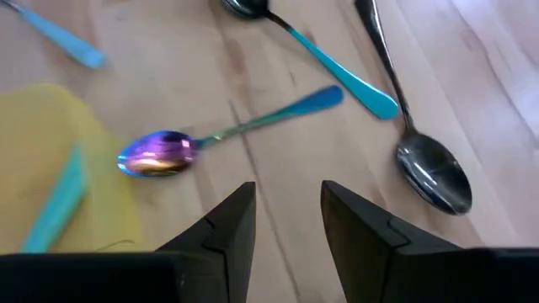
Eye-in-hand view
As the image shows it, is the yellow bin at (49, 123) left or right of the blue handle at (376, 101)?
left
Is the black spoon at (434, 175) sitting left or right of the iridescent spoon at (160, 155) in the photo?
right
Picture-wise, is the yellow bin at (49, 123) up or down from the black spoon at (434, 175)?
up
which way does the blue handle move in the image to get to the iridescent spoon at (160, 155), up or down?
down
If the gripper were moved 200 mm forward, would its fingertips stop short of the yellow bin at (49, 123)?
no
